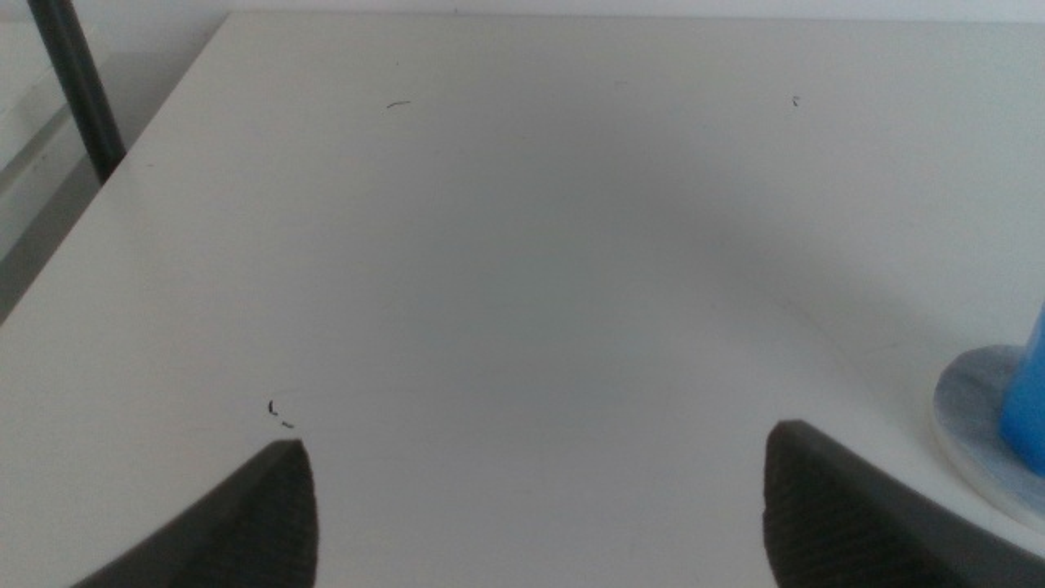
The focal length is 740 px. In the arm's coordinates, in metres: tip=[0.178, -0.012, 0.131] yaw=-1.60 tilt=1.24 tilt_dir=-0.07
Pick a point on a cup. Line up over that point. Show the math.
Cup: at (1032, 384)
Going straight down, the gripper lands: below the image
Gap right in the image ≈ 0.182 m
Gap up in the image ≈ 0.104 m
Image right, in the arm's axes = (cos(yaw), sin(yaw)) = (cos(-1.60), sin(-1.60)) = (-0.029, -1.000)
Image up, in the arm's axes = (-sin(yaw), cos(yaw)) = (1.000, -0.029)
Move = gap right * image right + gap up * image up = 0.182 * (-0.029, -1.000) + 0.104 * (1.000, -0.029) = (0.099, -0.185) m
New position = tip + move = (0.178, -0.012) + (0.099, -0.185) = (0.277, -0.197) m
Length of the move = sqrt(0.099^2 + (-0.185)^2) = 0.210 m
Lined up before the move (within 0.02 m)? 0.210 >= 0.02, so no
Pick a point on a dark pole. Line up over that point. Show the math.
Dark pole: at (74, 82)
Going straight down, the gripper lands: below the image
Gap right in the image ≈ -0.223 m
Gap up in the image ≈ 0.291 m
Image right, in the arm's axes = (cos(yaw), sin(yaw)) = (cos(-1.60), sin(-1.60)) = (-0.029, -1.000)
Image up, in the arm's axes = (-sin(yaw), cos(yaw)) = (1.000, -0.029)
Move = gap right * image right + gap up * image up = -0.223 * (-0.029, -1.000) + 0.291 * (1.000, -0.029) = (0.297, 0.215) m
New position = tip + move = (0.178, -0.012) + (0.297, 0.215) = (0.475, 0.203) m
Length of the move = sqrt(0.297^2 + 0.215^2) = 0.367 m
Lined up before the move (within 0.02 m)? 0.367 >= 0.02, so no
